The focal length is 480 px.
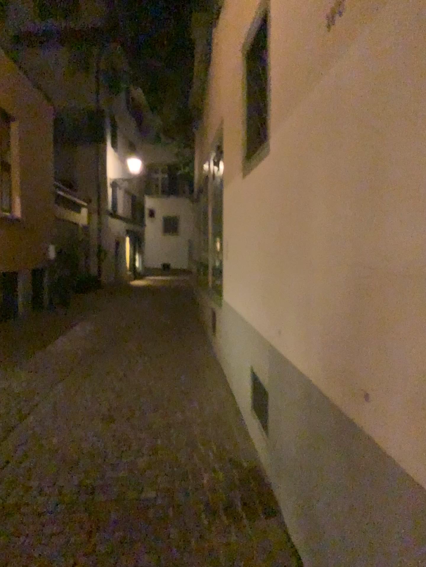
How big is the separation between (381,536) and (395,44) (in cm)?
140

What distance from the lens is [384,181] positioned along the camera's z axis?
1.39 metres

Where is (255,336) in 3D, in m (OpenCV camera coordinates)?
(0.32, 0.43, 3.50)

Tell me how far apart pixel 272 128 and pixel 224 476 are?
2220 mm

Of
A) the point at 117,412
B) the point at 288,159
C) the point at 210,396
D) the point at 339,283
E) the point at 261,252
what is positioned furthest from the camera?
the point at 210,396

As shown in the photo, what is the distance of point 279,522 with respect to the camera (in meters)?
2.58

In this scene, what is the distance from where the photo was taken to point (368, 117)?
1501mm

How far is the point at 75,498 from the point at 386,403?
7.25 ft

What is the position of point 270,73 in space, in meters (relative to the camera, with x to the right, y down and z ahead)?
(0.35, -1.22, 2.85)

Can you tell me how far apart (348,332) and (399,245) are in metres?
0.49

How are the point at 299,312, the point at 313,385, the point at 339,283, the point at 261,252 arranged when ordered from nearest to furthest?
1. the point at 339,283
2. the point at 313,385
3. the point at 299,312
4. the point at 261,252

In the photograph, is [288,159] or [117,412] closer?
[288,159]

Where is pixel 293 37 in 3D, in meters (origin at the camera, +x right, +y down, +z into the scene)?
(0.41, -1.21, 2.40)

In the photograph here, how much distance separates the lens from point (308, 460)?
214 centimetres

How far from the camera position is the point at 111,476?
3137 millimetres

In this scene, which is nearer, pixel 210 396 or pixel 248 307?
pixel 248 307

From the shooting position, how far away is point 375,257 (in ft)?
4.79

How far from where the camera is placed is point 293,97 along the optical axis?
2424 millimetres

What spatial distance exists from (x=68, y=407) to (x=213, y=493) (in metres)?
2.14

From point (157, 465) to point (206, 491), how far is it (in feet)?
1.67

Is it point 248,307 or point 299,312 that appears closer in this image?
point 299,312

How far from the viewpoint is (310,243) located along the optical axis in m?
2.16

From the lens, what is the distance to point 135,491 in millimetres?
2936
